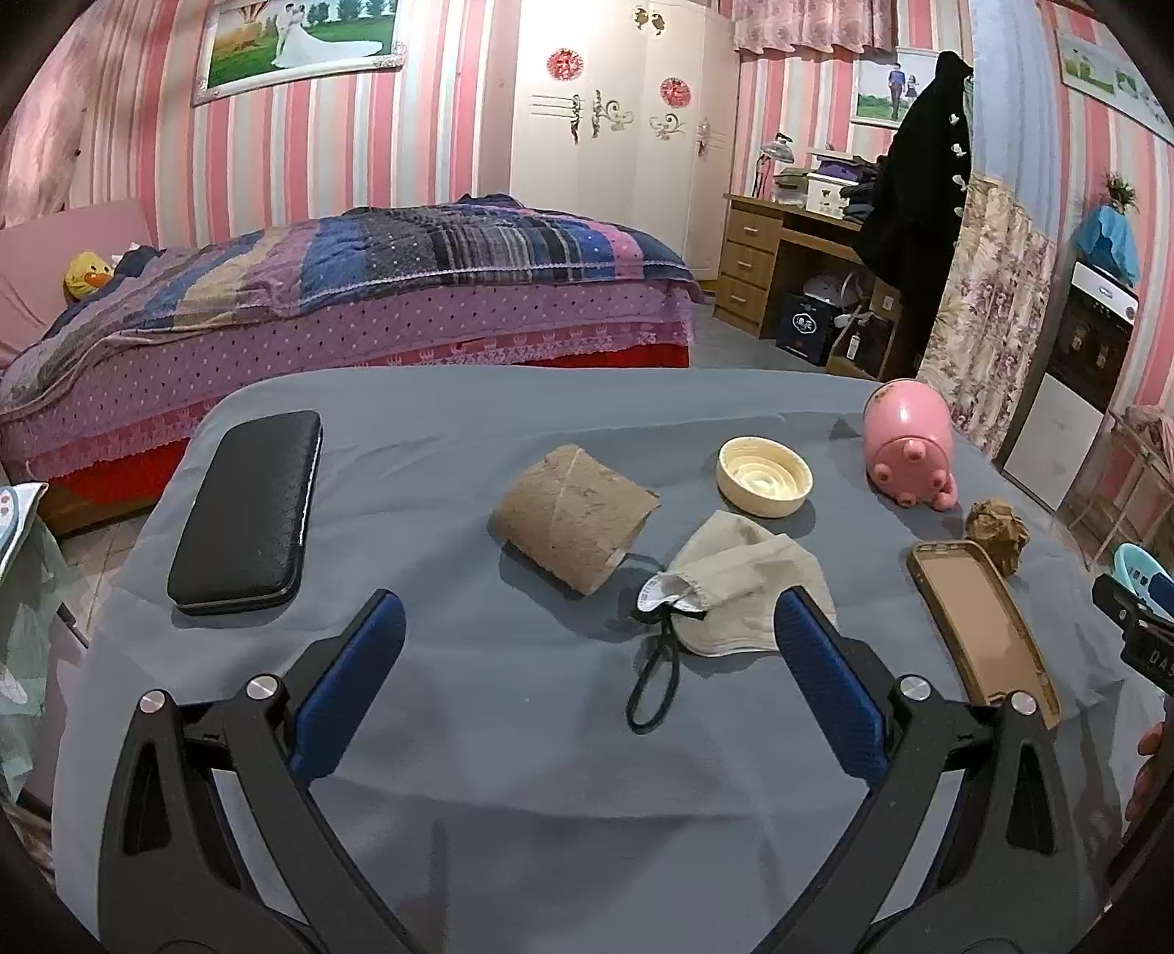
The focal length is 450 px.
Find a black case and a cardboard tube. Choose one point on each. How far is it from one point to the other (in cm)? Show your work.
Black case: at (238, 558), depth ≈ 16.8 cm
Cardboard tube: at (572, 514), depth ≈ 19.1 cm
Offset in the image plane ≈ 16.4 cm
Depth offset = 19.1 − 16.8 = 2.3 cm
Straight-line distance = √(offset in the image plane² + depth offset²) = √(16.4² + 2.3²) = 16.6 cm
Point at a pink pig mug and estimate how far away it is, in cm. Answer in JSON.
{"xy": [907, 415], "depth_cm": 25.4}
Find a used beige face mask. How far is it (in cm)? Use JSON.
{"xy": [731, 571], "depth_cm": 18.4}
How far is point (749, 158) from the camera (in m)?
2.385
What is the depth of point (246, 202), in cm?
174.6
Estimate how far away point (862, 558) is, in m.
0.226
